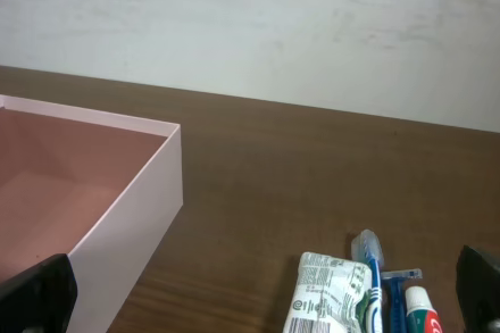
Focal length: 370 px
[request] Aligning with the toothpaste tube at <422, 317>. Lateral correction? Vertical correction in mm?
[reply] right by 119; down by 150
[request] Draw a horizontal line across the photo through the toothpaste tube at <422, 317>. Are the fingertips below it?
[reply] no
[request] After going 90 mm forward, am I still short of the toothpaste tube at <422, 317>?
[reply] yes
